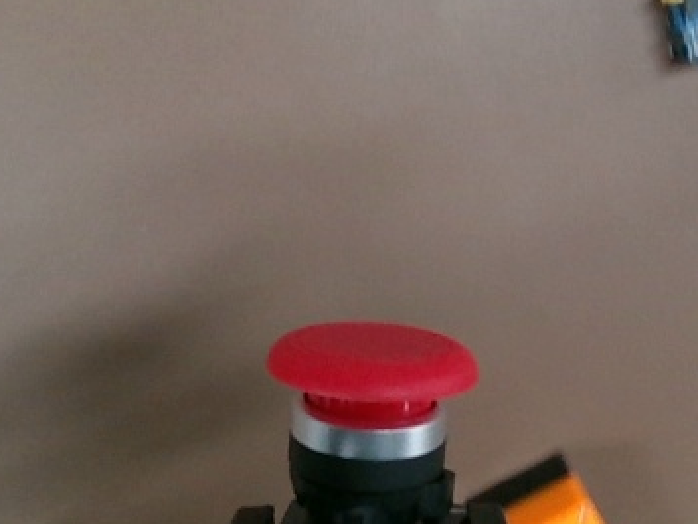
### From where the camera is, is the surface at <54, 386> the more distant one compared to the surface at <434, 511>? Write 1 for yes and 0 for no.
1

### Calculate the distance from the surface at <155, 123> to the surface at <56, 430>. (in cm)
Around 19.4 centimeters

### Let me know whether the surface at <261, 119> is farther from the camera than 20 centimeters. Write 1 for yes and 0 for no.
1

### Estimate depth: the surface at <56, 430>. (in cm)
Around 47.1 centimeters

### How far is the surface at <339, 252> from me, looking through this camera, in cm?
Around 44.0 centimeters

